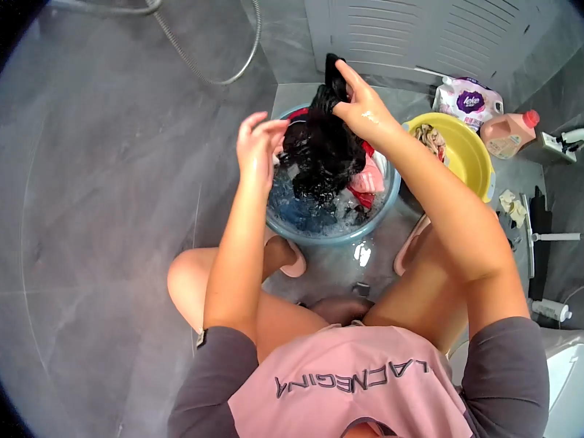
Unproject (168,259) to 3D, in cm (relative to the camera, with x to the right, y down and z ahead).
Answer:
(-25.0, 7.8, 39.9)

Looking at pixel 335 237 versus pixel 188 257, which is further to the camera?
pixel 335 237

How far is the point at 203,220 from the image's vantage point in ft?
1.70

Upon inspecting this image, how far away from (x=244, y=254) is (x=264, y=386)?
0.19 m

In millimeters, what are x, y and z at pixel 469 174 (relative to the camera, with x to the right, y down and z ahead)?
(662, -179, 640)

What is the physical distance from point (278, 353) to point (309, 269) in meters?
0.51

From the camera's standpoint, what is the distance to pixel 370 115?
0.785 ft

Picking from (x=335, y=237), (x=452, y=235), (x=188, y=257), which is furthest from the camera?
(x=335, y=237)

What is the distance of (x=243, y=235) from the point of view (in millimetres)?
342

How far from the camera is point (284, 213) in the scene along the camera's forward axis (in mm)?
672

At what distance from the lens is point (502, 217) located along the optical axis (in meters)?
0.62

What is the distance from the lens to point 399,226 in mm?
720

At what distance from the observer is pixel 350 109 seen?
24.6 centimetres

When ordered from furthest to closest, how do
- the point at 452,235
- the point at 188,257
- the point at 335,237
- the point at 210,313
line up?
the point at 335,237 → the point at 188,257 → the point at 210,313 → the point at 452,235

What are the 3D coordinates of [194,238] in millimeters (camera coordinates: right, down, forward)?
(-226, 44, 487)

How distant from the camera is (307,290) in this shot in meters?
0.75

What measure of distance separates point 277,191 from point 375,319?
45.7 centimetres

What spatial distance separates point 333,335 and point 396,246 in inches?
19.78

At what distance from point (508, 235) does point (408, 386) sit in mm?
847

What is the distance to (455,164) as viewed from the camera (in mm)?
673

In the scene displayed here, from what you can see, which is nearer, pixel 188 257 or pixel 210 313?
pixel 210 313

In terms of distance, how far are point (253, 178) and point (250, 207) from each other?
0.05m
